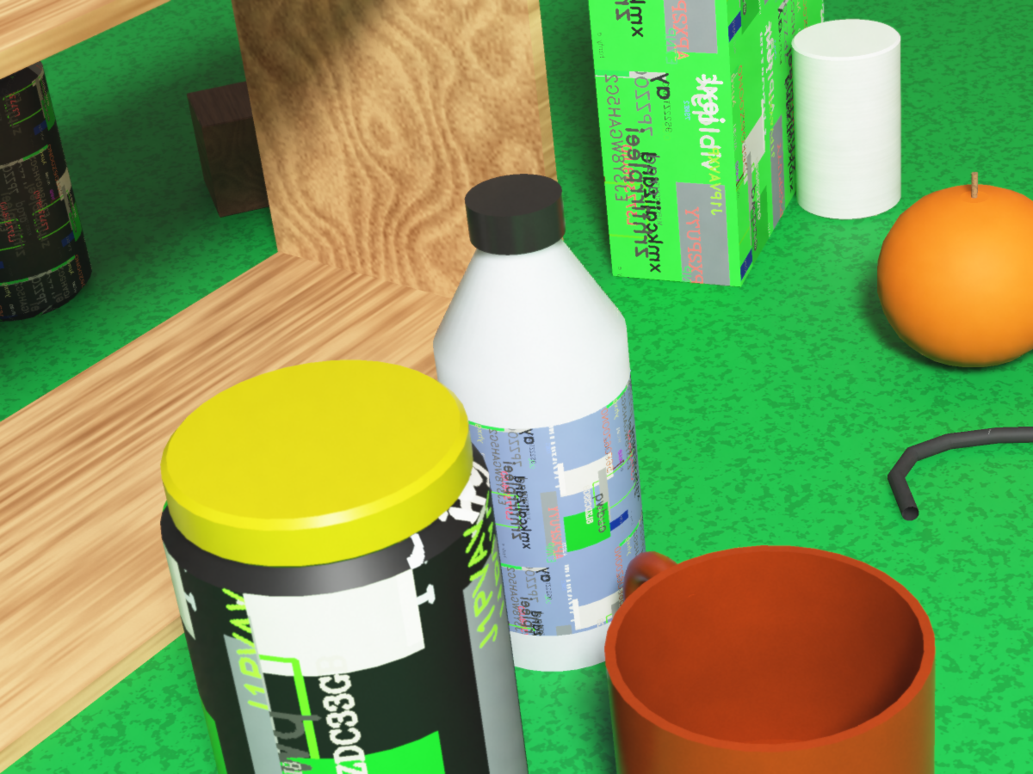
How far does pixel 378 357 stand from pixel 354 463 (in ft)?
1.080

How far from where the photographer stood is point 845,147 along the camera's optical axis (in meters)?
0.892

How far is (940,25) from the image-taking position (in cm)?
111.1

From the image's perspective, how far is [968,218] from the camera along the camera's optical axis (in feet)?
2.469

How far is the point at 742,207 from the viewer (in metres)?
0.854

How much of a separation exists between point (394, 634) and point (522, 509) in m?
0.123

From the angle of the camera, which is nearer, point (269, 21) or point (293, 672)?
point (293, 672)

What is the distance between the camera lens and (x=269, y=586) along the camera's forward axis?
0.492 m

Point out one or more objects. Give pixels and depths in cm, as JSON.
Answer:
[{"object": "bottle", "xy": [546, 420], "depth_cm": 59.9}, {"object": "cylinder", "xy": [847, 119], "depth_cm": 88.5}]

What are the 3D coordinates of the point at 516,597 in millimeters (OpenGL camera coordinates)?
(0, -69, -637)

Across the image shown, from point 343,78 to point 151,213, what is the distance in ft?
0.645

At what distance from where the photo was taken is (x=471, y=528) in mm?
510

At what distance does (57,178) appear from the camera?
894 millimetres

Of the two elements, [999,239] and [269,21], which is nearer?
[999,239]

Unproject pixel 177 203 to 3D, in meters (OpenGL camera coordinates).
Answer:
(-0.176, 0.095, -1.008)

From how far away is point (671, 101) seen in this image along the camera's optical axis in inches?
32.70

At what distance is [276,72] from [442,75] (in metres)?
0.099

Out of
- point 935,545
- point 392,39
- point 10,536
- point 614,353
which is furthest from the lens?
point 392,39
